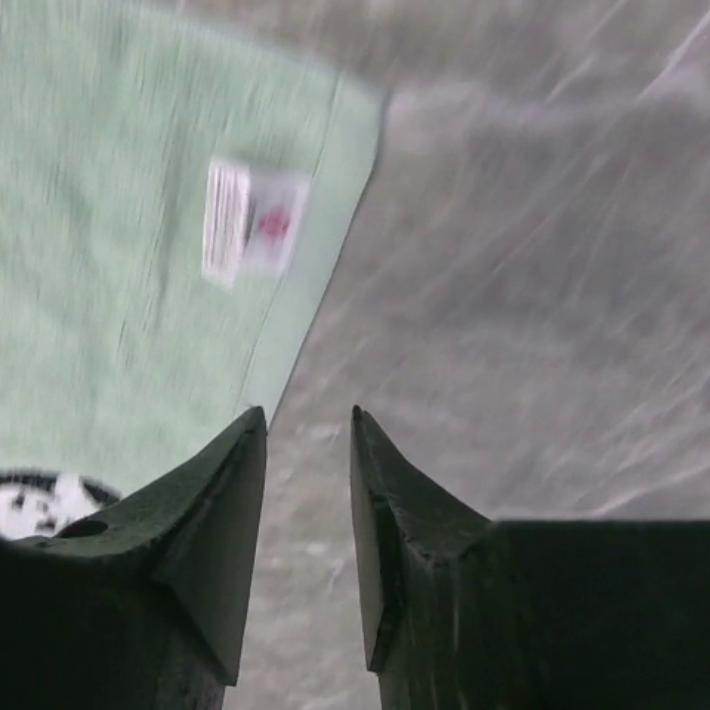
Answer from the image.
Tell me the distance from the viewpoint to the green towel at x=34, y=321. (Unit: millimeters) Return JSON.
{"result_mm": 188}
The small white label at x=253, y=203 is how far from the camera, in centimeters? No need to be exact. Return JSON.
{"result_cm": 17}
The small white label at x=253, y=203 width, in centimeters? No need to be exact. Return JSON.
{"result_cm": 3}
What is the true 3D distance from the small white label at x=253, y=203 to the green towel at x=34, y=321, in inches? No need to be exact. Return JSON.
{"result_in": 3}
